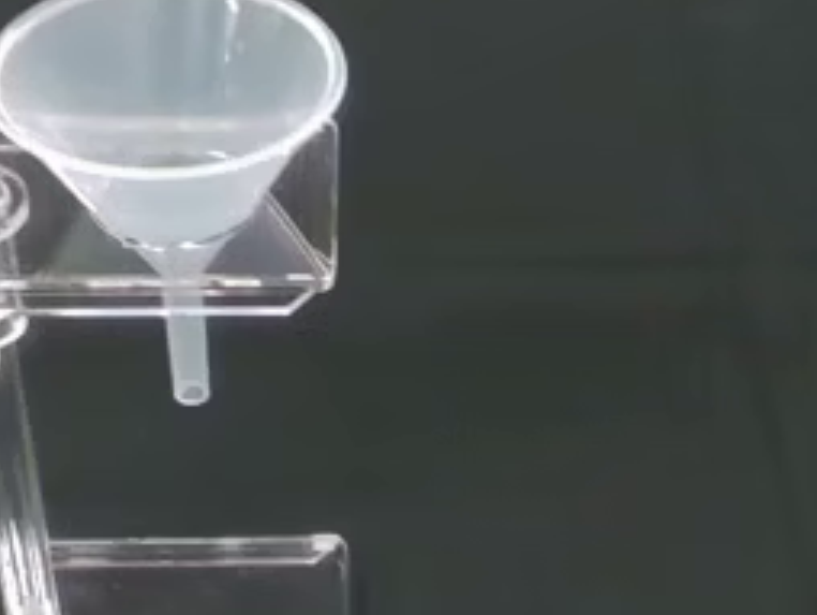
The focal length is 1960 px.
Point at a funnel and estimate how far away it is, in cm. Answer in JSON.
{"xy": [162, 94], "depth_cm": 51.5}
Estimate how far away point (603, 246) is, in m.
0.808
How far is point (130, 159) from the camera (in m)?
0.511
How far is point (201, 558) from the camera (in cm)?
66.8
